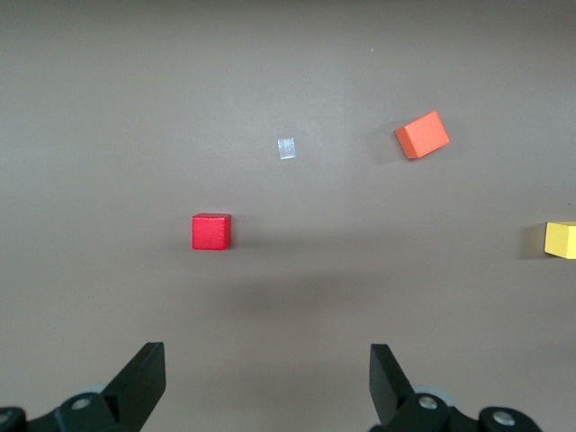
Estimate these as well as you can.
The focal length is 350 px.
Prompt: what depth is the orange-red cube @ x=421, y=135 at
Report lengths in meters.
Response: 0.478

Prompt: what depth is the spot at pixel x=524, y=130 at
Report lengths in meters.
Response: 0.528

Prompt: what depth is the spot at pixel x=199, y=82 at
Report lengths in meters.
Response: 0.517

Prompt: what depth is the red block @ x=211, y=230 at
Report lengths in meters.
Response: 0.493

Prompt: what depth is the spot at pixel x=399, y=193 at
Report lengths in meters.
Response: 0.541

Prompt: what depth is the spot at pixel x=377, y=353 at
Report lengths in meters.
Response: 0.142

